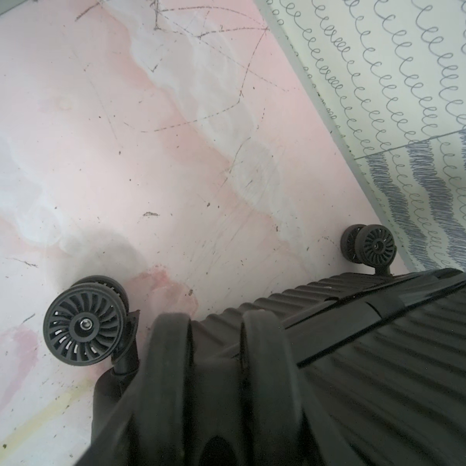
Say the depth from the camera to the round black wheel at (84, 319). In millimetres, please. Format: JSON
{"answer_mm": 174}

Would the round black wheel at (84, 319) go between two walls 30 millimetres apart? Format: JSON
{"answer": false}

